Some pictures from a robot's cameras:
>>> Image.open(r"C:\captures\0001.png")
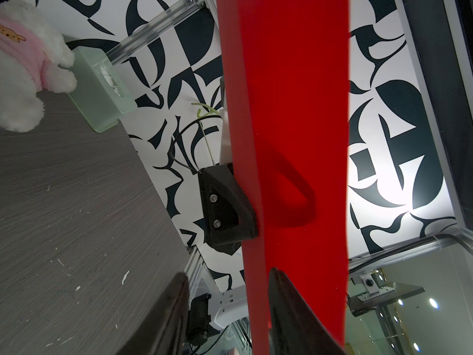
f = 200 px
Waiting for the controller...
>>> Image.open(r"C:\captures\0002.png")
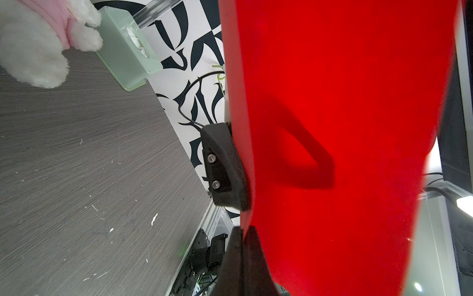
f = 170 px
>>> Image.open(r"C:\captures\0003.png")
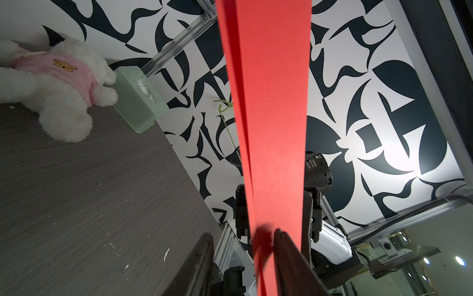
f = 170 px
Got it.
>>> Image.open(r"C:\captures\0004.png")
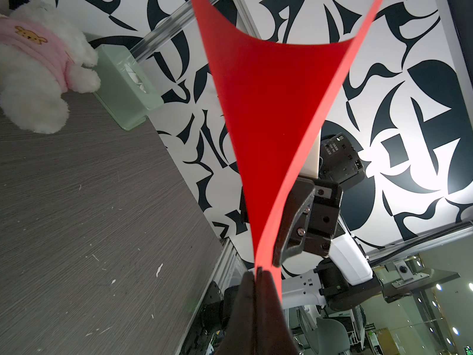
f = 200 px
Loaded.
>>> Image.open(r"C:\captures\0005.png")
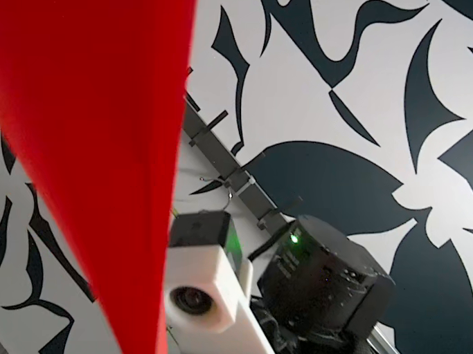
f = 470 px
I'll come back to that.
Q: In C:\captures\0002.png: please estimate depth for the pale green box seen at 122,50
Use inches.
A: 18.8 inches
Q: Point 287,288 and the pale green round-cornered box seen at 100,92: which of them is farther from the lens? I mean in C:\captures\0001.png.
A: the pale green round-cornered box seen at 100,92
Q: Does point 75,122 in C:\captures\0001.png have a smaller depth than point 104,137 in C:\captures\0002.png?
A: no
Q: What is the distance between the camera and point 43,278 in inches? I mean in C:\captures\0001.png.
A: 12.8 inches
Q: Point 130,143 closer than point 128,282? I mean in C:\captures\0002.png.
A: no
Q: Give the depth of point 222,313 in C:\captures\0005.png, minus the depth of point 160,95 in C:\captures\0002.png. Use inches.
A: -20.7 inches
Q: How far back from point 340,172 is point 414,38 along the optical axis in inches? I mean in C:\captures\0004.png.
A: 11.8 inches
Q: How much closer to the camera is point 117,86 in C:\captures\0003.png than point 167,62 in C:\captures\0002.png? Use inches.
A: 5.1 inches
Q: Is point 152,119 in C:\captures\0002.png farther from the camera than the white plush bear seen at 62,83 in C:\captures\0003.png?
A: yes
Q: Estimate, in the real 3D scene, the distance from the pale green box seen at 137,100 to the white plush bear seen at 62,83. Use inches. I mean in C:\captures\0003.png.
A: 8.1 inches
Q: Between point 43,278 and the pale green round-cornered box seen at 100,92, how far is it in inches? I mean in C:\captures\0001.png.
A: 16.6 inches
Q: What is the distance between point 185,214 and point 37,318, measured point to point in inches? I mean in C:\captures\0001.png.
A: 20.9 inches
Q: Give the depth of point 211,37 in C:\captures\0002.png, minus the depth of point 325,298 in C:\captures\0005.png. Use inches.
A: 14.2 inches
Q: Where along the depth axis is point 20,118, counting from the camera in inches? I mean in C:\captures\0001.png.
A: 11.0 inches
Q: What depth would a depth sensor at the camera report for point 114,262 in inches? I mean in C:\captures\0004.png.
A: 17.4 inches
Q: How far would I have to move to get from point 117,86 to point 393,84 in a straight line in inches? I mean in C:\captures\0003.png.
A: 37.9 inches
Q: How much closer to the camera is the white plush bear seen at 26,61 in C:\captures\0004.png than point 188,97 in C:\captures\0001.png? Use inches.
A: 14.0 inches
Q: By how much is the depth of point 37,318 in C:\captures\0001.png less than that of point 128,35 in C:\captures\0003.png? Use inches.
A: 11.0 inches
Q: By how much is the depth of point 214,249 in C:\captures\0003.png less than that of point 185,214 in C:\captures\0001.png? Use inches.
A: 5.0 inches
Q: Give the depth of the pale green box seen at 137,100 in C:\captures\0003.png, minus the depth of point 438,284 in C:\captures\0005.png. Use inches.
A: -7.1 inches
